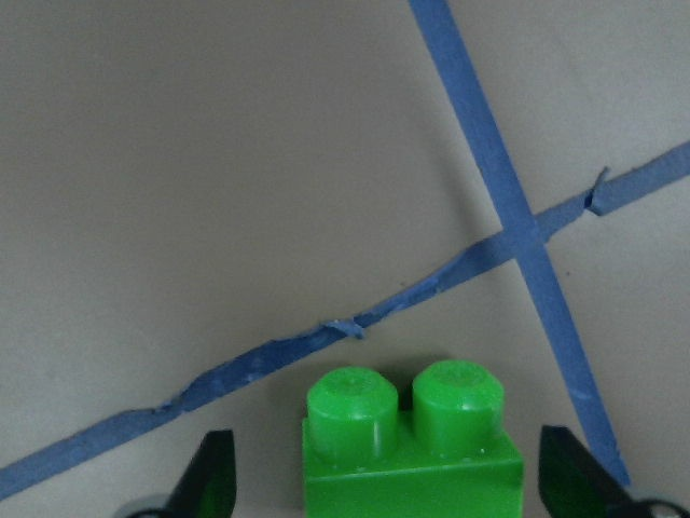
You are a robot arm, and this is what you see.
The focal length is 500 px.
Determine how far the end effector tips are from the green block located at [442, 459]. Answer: 2.3 cm
